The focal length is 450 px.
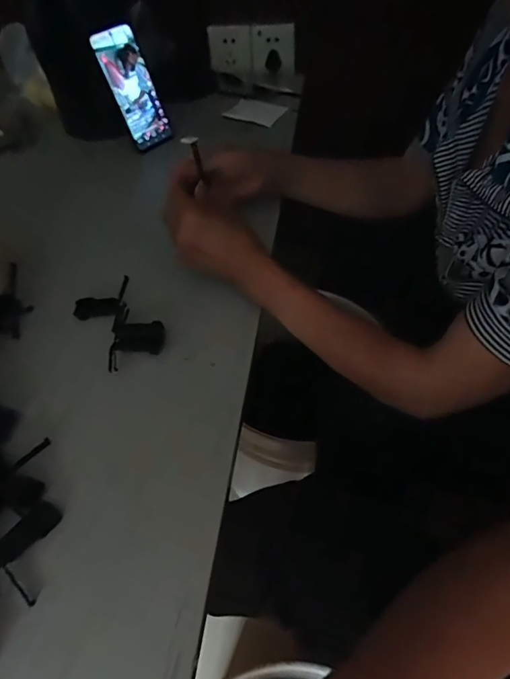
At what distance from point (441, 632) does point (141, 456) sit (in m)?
0.254

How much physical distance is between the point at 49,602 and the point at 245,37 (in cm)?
102.8

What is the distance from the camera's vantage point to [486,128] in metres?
0.429

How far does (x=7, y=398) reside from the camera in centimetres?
40.9

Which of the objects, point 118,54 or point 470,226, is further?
point 118,54

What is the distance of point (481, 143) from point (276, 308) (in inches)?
9.87

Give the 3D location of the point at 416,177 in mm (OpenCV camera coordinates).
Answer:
(209, -210, 585)

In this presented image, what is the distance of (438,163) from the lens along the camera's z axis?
45.4 cm

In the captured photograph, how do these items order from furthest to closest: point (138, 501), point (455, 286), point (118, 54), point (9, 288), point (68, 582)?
point (118, 54) → point (9, 288) → point (455, 286) → point (138, 501) → point (68, 582)

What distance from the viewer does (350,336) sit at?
1.398 feet

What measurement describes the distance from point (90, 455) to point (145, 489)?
55 mm

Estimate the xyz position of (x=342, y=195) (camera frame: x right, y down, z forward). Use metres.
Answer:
(0.119, -0.196, 0.612)

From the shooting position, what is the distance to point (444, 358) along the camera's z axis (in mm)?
392

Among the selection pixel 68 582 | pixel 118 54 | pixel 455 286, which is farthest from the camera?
pixel 118 54

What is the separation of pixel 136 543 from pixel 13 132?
2.316 ft

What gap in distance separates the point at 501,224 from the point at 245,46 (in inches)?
31.65

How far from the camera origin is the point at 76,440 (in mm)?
383

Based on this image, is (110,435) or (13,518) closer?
(13,518)

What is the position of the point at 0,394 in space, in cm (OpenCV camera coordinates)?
(-23.2, 5.0, 41.1)

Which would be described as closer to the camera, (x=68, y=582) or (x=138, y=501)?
(x=68, y=582)

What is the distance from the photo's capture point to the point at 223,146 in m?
0.822

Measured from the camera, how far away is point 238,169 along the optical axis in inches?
21.38

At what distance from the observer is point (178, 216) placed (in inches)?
17.93
